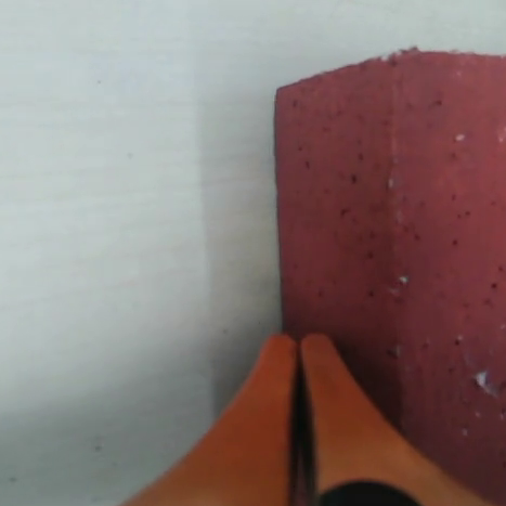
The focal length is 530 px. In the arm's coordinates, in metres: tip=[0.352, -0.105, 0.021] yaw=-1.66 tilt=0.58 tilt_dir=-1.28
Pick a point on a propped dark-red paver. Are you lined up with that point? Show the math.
Propped dark-red paver: at (459, 190)
Spot straight below the gripper: (247, 342)
Error right in the image ≈ 0.020 m
Error up in the image ≈ 0.043 m
Image right, in the arm's axes = (cos(yaw), sin(yaw)) = (cos(-1.66), sin(-1.66)) = (-0.089, -0.996)
Image up, in the arm's axes = (-sin(yaw), cos(yaw)) = (0.996, -0.089)
Move = error right × image right + error up × image up = 0.020 × (-0.089, -0.996) + 0.043 × (0.996, -0.089) = (0.041, -0.024) m
New position = tip + move = (0.352, -0.105) + (0.041, -0.024) = (0.393, -0.129) m
Length of the move = √(0.041² + (-0.024)²) = 0.048 m
Lined up (within 0.02 m)? 0.048 ≥ 0.02, so no
